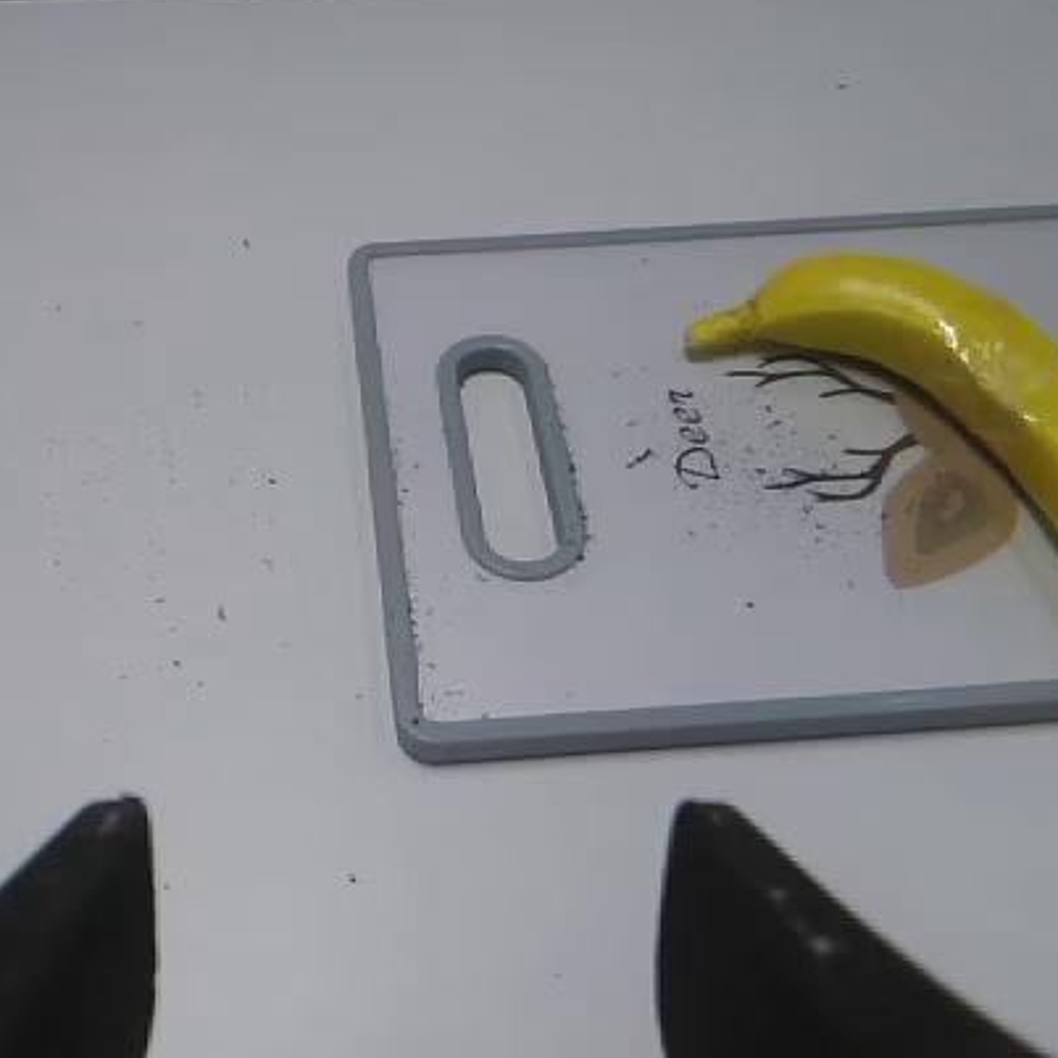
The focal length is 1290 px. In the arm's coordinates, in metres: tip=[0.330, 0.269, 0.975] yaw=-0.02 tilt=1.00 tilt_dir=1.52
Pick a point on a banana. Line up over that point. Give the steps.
Banana: pixel (906, 317)
Where the gripper would land: below the picture
Offset right in the picture ~ 0.182 m
Offset up in the picture ~ 0.287 m
Picture right, in the arm's axes = (cos(yaw), sin(yaw)) = (cos(-0.02), sin(-0.02)) = (1.000, -0.020)
Picture up, in the arm's axes = (-sin(yaw), cos(yaw)) = (0.020, 1.000)
Move = offset right * picture right + offset up * picture up = 0.182 * (1.000, -0.020) + 0.287 * (0.020, 1.000) = (0.188, 0.283) m
Goal = tip + move = (0.330, 0.269) + (0.188, 0.283) = (0.518, 0.552) m
Length of the move = sqrt(0.188**2 + 0.283**2) = 0.340 m
Lined up to begin with (within 0.02 m)? 0.340 >= 0.02, so no
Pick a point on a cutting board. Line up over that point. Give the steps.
Cutting board: pixel (764, 567)
Where the gripper would land: below the picture
Offset right in the picture ~ 0.128 m
Offset up in the picture ~ 0.201 m
Picture right, in the arm's axes = (cos(yaw), sin(yaw)) = (cos(-0.02), sin(-0.02)) = (1.000, -0.020)
Picture up, in the arm's axes = (-sin(yaw), cos(yaw)) = (0.020, 1.000)
Move = offset right * picture right + offset up * picture up = 0.128 * (1.000, -0.020) + 0.201 * (0.020, 1.000) = (0.132, 0.198) m
Goal = tip + move = (0.330, 0.269) + (0.132, 0.198) = (0.462, 0.467) m
Length of the move = sqrt(0.132**2 + 0.198**2) = 0.238 m
Lined up to begin with (within 0.02 m)? 0.238 >= 0.02, so no
